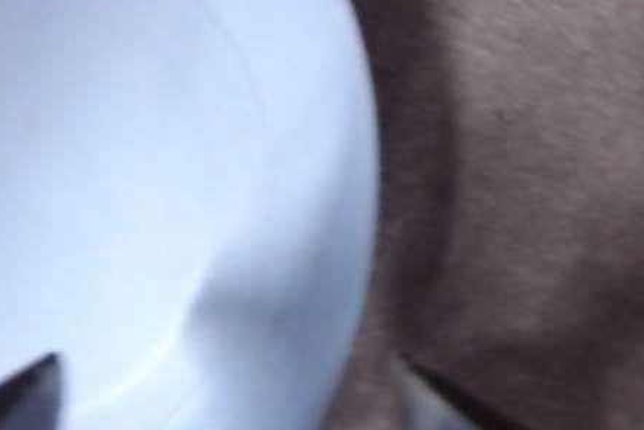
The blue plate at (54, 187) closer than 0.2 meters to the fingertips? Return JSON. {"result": true}
